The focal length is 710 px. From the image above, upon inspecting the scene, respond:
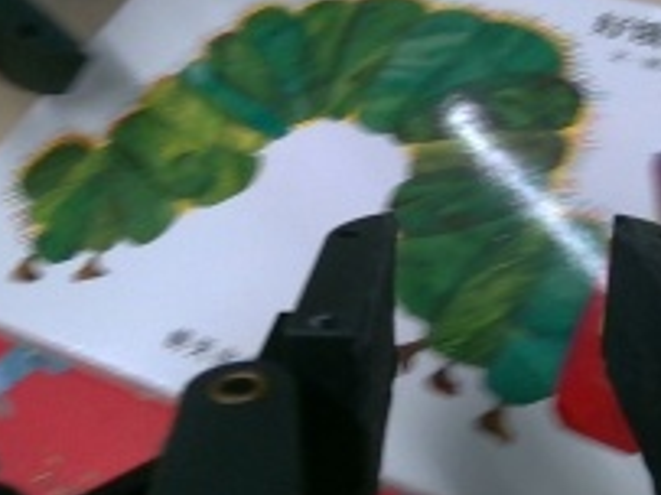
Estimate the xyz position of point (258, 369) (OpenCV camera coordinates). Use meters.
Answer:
(-0.007, 0.012, 0.072)

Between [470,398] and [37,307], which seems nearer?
[470,398]

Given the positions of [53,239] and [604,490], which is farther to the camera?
[53,239]

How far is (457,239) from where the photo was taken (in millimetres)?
140

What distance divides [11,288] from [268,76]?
7.3 centimetres

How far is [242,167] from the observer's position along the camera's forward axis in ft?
0.53

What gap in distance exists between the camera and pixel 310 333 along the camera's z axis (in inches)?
2.81

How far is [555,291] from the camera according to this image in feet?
0.43

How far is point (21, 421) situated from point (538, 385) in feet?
0.35

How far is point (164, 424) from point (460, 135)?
0.283ft

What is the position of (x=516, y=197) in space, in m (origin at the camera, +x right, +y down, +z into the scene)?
(0.039, -0.010, 0.143)

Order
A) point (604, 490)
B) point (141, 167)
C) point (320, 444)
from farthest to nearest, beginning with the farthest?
point (141, 167) > point (604, 490) > point (320, 444)

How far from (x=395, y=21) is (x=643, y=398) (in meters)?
0.12

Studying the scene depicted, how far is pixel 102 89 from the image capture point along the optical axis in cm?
18.4

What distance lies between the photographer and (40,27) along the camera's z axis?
15.2cm

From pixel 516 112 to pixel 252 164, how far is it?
0.197 ft

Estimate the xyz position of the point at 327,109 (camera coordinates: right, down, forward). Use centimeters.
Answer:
(0.0, -3.2, 16.5)

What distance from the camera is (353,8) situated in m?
0.18

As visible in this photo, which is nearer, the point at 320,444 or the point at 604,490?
the point at 320,444

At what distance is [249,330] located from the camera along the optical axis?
0.14m

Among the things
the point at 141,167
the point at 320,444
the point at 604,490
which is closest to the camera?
the point at 320,444

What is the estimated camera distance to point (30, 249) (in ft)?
0.53

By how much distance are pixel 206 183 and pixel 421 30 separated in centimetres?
6.5
